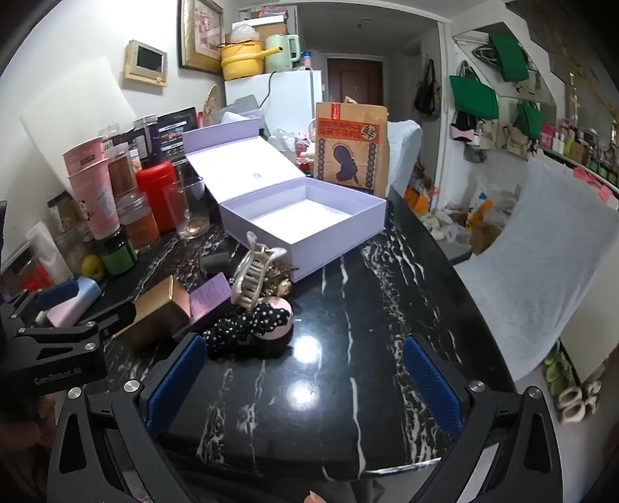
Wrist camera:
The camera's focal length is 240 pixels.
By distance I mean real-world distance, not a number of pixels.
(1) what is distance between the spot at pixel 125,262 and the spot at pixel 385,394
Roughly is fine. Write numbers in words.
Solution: forty-six centimetres
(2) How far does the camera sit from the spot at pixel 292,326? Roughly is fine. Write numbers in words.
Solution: twenty-six centimetres
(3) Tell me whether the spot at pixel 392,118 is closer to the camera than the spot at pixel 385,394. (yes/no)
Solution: no
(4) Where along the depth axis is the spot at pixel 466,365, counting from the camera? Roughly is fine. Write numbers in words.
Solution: nineteen centimetres
